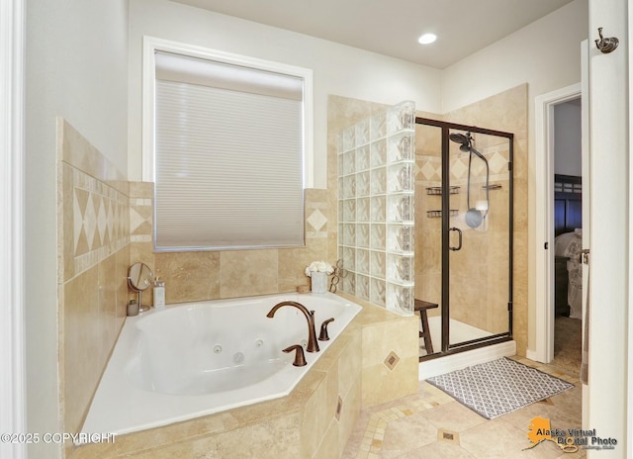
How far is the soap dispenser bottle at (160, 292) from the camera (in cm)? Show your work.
Edge pixels: (158, 277), (158, 308)
True size ≈ 22.1 cm
Apparent size = 308 − 277 = 31 px
Focal length ≈ 330 px
Depth = focal length × true size ÷ apparent size = 330 × 22.1 ÷ 31 = 235.3 cm
